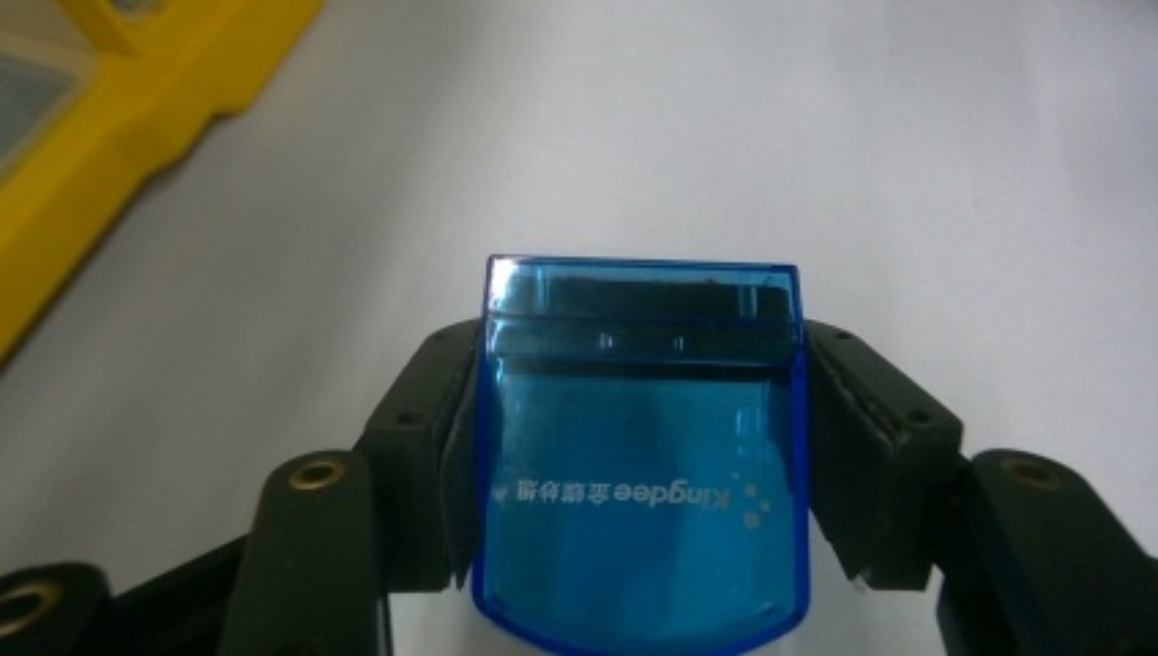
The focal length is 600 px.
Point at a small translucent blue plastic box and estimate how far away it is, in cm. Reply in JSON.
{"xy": [645, 403], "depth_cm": 8.0}
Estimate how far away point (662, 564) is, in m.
0.07
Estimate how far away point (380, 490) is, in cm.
6.8
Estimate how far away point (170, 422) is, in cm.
12.7
